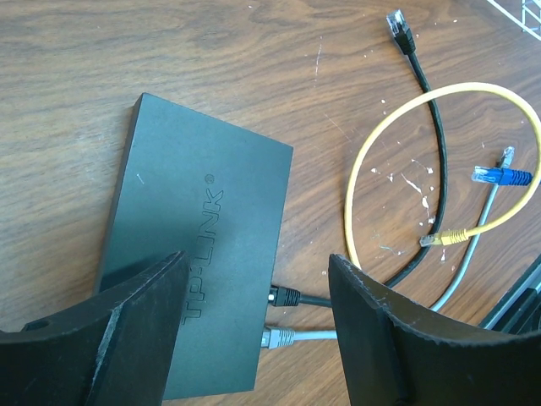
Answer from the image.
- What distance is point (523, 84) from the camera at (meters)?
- Approx. 0.487 metres.
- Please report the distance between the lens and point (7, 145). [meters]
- Approx. 0.159 metres.
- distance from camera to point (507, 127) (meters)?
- Approx. 0.456 metres.
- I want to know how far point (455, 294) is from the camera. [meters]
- Approx. 0.378 metres.
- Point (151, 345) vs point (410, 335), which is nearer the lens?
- Point (410, 335).
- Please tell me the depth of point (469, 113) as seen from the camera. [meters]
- Approx. 0.399 metres.
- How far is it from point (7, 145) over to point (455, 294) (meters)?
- Approx. 0.425 metres.
